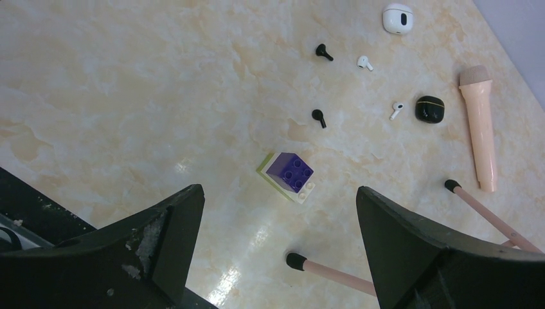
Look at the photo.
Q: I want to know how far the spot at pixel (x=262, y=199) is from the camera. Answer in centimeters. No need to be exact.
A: ~37 centimeters
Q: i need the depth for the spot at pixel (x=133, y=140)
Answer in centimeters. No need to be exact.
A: ~31 centimeters
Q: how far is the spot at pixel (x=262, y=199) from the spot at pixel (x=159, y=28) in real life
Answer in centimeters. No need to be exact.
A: ~24 centimeters
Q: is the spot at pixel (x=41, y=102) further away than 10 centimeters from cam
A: yes
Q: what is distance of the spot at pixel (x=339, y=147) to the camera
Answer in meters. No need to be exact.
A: ~0.42 meters
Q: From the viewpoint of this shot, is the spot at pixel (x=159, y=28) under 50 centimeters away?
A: yes
